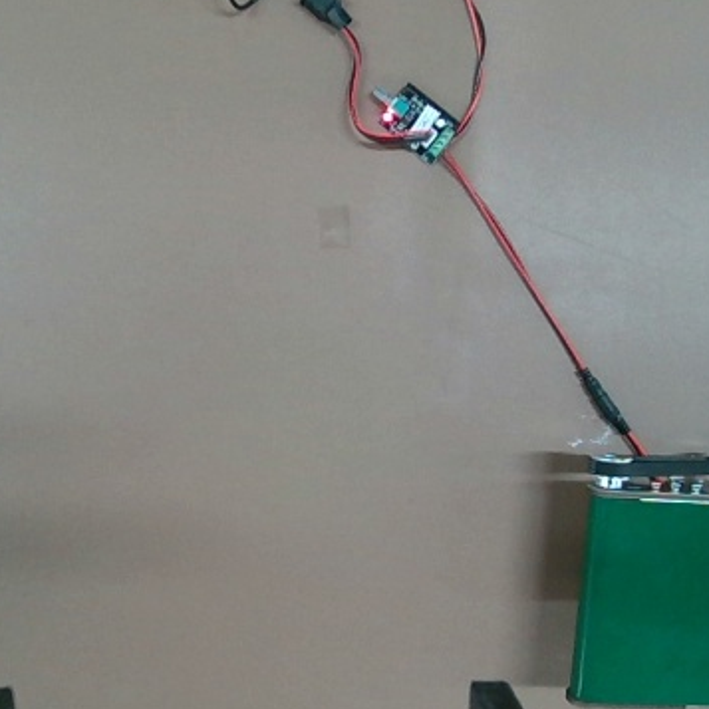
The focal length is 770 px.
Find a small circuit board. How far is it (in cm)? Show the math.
Location: (412, 110)
Edges: (379, 89), (446, 145)
Span in pixels = √((446 - 379)² + (145 - 89)²) = 87 px
Actual span ≈ 6.3 cm
Distance = focal length · actual span / span in pixels = 770 · 6.3 / 87 = 55.8 cm
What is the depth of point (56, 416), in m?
0.576
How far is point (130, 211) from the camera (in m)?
0.559
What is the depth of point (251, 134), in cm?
55.5
